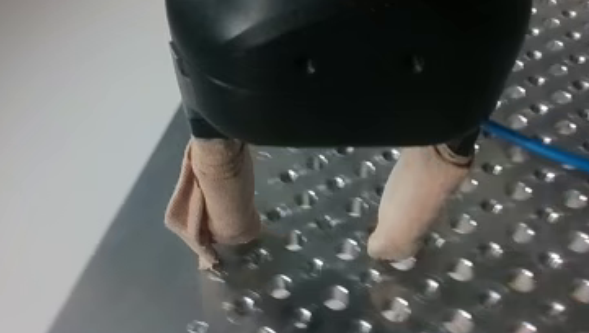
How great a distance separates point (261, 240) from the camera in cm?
18.5

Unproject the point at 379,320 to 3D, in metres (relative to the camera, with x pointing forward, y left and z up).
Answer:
(0.162, -0.028, -0.051)

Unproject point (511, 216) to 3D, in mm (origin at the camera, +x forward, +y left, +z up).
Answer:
(187, -82, -19)

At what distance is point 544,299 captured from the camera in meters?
0.164

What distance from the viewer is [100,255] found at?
0.601ft

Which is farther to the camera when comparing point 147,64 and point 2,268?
point 147,64

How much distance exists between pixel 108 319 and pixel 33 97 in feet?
0.450

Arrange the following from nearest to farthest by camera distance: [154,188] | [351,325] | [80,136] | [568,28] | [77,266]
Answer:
[351,325] < [77,266] < [154,188] < [80,136] < [568,28]

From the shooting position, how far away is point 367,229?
186 millimetres

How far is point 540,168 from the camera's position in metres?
0.201

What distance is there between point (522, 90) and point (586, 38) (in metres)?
0.057

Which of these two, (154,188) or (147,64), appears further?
(147,64)

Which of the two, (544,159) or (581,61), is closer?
(544,159)

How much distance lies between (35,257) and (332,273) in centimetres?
11.2

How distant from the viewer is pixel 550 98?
0.228m

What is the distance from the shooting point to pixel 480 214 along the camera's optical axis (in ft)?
0.617

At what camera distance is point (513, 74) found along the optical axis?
0.241 m

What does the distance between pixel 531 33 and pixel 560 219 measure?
0.122 metres

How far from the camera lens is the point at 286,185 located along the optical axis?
202 mm

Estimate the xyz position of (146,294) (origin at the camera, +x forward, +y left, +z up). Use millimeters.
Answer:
(172, 52, -45)

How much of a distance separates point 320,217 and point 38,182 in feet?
0.399

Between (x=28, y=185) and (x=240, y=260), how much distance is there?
0.333 ft

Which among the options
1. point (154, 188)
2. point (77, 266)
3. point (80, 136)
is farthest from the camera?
point (80, 136)
